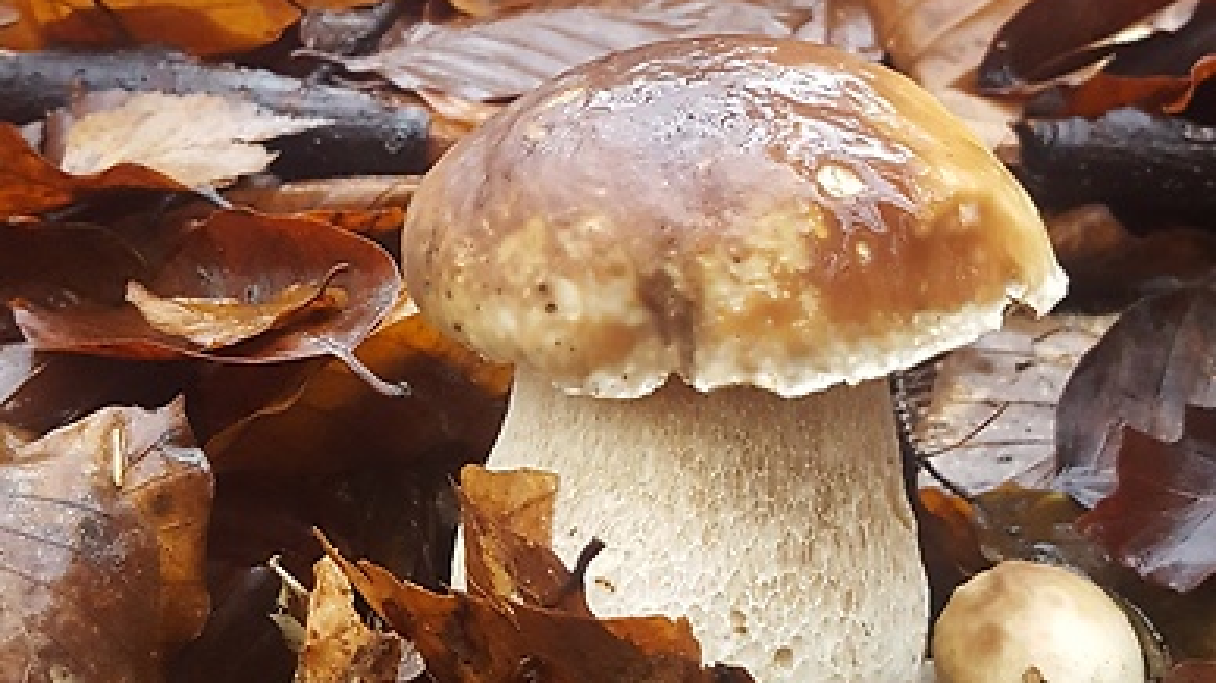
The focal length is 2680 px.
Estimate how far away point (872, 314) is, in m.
0.356
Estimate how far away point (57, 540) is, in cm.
36.4
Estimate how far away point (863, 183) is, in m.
0.364
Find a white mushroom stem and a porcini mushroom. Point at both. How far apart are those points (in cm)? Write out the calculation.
White mushroom stem: at (741, 524), depth ≈ 38.4 cm
Porcini mushroom: at (731, 333), depth ≈ 35.3 cm
Gap in the image plane ≈ 3.0 cm
Depth gap = 38.4 − 35.3 = 3.1 cm
Total distance = √(gap in the image plane² + depth gap²) = √(3.0² + 3.1²) = 4.3 cm
